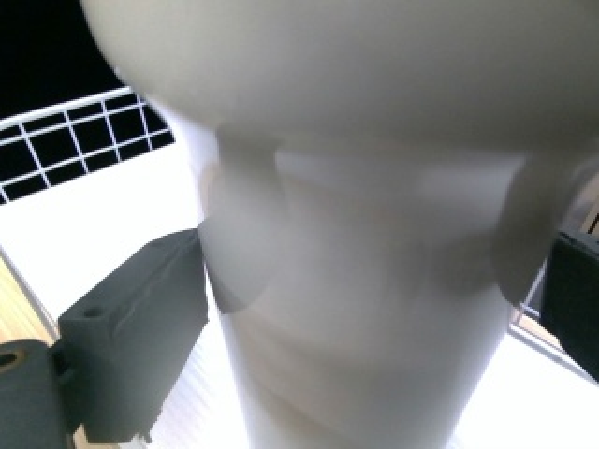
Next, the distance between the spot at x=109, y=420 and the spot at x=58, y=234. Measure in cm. 21.4 cm
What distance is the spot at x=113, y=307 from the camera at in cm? 7.0 cm
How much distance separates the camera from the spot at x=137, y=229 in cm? 26.0 cm
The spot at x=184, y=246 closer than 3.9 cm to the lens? Nope
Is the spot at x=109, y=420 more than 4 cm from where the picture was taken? Yep
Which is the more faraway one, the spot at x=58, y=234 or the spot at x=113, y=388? The spot at x=58, y=234
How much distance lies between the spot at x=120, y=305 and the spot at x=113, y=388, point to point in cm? 1.4 cm
